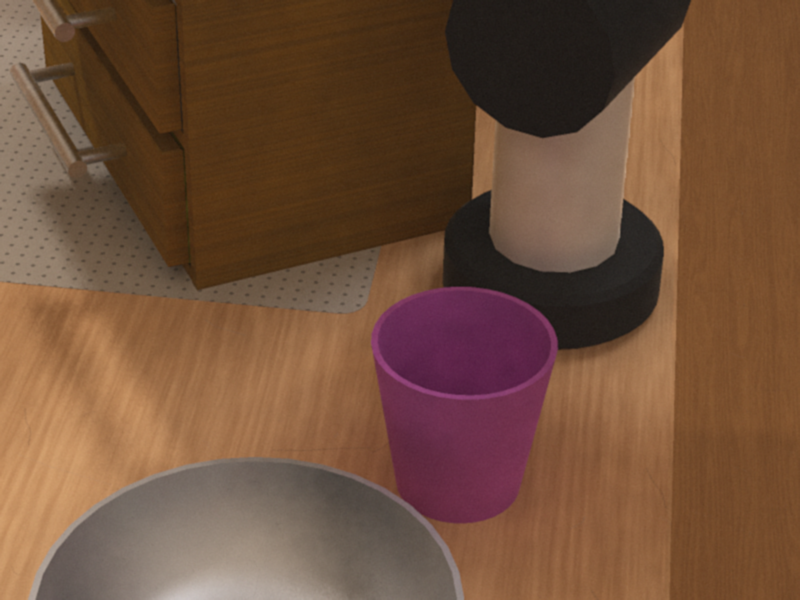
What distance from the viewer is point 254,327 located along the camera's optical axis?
1.036 meters

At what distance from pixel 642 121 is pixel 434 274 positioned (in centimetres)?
21.3

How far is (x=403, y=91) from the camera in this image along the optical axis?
3.434ft

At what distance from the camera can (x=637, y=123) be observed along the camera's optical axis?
1.214 meters

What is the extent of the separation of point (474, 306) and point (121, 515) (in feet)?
0.633

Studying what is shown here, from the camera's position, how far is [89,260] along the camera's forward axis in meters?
1.083

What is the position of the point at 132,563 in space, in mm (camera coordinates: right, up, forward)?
(-117, -116, 861)

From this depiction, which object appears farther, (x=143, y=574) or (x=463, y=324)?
(x=463, y=324)

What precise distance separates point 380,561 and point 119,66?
0.341 m

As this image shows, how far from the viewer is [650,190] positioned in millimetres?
1152

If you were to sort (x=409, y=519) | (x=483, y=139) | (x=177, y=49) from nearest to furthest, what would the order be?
(x=409, y=519) < (x=177, y=49) < (x=483, y=139)

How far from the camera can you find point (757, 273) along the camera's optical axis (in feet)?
7.199

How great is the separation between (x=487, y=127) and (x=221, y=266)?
0.228 m

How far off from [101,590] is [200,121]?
269mm

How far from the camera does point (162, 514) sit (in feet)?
2.861

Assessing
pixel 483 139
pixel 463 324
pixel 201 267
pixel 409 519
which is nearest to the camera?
pixel 409 519

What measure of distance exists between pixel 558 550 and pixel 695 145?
1571 millimetres

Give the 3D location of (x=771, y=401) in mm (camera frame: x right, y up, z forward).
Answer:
(381, -104, 2009)

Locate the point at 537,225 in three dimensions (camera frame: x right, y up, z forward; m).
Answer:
(0.071, 0.038, 1.007)

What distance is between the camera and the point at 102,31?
1.074 metres

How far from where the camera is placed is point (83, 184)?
1146 millimetres

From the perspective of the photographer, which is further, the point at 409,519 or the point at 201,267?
the point at 201,267

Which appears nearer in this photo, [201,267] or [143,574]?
[143,574]
